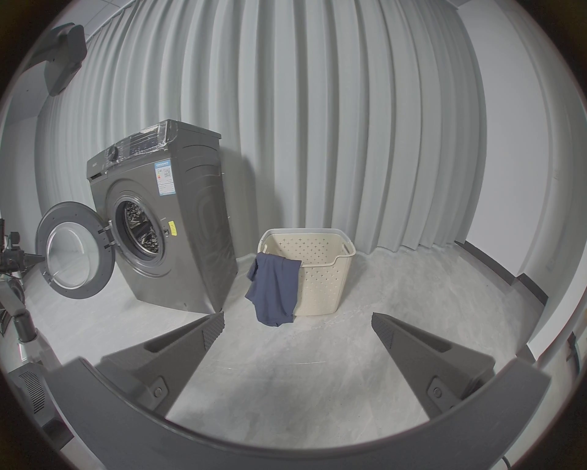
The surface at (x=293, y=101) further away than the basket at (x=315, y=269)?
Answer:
Yes
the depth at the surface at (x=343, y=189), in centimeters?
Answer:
100.2 cm
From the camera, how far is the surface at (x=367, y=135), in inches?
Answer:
34.3 in
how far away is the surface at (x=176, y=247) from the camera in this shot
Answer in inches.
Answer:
20.4 in
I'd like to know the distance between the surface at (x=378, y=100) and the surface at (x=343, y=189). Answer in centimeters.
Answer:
63.8 cm
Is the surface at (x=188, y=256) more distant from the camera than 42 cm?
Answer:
Yes
